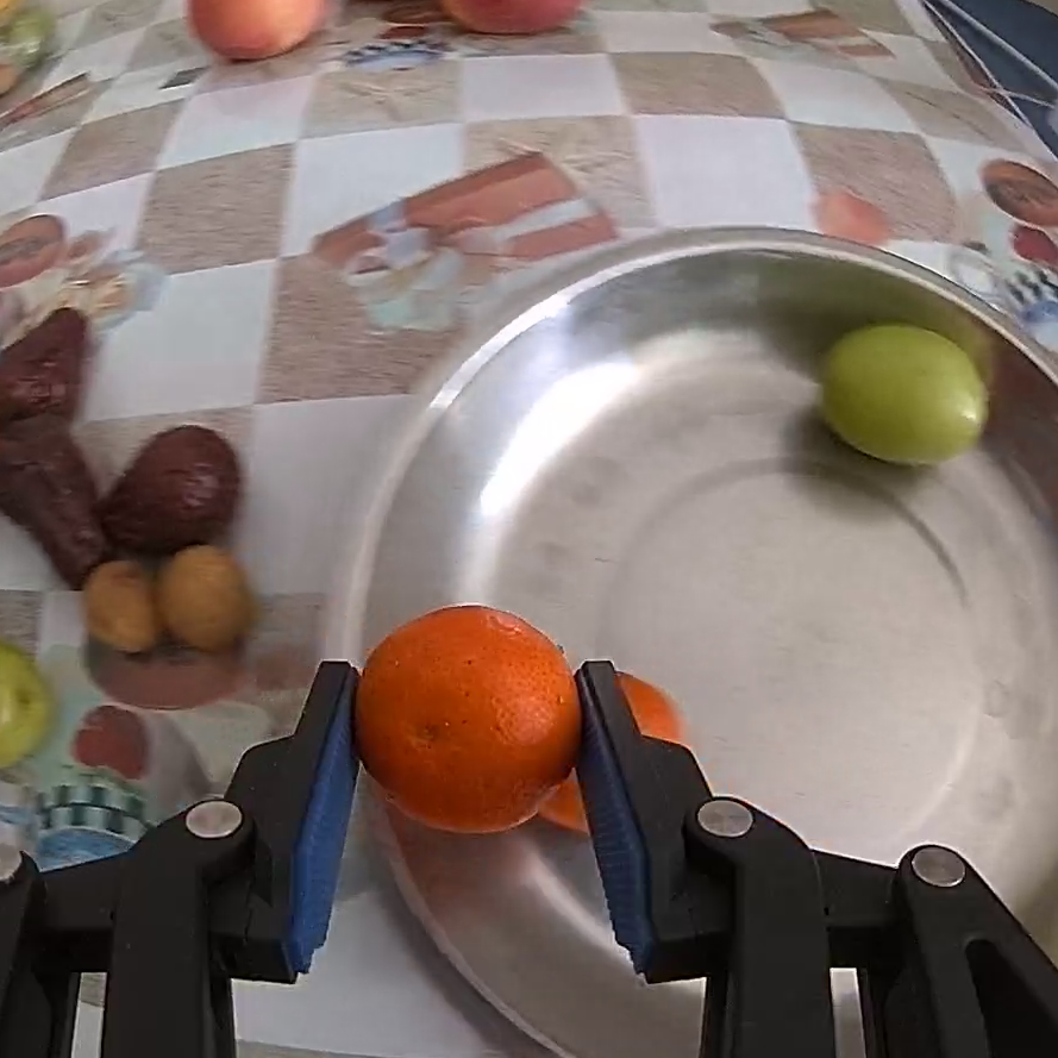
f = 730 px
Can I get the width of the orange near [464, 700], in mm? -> ~34mm.
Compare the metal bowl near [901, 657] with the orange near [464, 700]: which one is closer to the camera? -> The orange.
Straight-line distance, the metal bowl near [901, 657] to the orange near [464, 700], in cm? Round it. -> ~14cm.
